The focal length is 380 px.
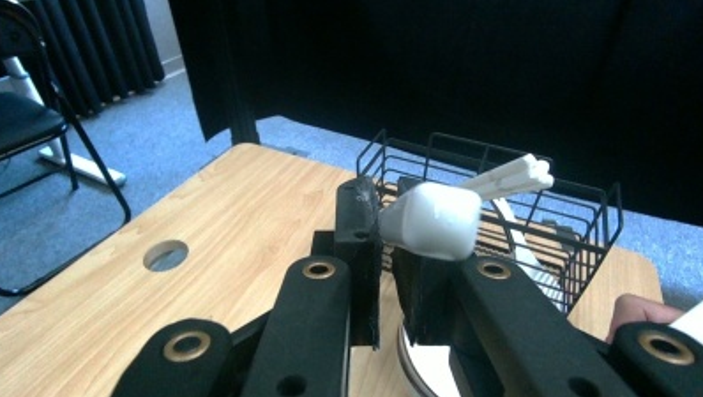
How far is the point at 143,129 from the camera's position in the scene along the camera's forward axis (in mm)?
1889

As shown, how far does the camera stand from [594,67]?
3.329 feet

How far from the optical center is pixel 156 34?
2.251 meters

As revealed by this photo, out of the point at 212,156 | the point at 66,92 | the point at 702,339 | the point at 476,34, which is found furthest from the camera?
the point at 66,92

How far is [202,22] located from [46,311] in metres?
1.149

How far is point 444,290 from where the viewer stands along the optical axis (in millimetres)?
80

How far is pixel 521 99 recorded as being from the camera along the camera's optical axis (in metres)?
1.146

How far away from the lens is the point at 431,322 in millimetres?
81

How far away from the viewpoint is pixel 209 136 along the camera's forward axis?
1524mm

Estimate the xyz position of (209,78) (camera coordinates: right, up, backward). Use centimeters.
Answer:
(-51.9, 43.8, -139.1)

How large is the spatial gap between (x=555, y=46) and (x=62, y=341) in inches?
46.86

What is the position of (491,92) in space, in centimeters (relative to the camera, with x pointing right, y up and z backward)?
(42.7, 32.3, -117.0)

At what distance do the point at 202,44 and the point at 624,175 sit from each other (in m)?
1.418

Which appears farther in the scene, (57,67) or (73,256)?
(57,67)

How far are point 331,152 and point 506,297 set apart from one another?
1712mm

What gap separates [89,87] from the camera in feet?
6.283

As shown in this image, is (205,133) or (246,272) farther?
(205,133)

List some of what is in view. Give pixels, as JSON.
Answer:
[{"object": "white utensil", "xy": [433, 217]}, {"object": "wire basket", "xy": [504, 205]}]
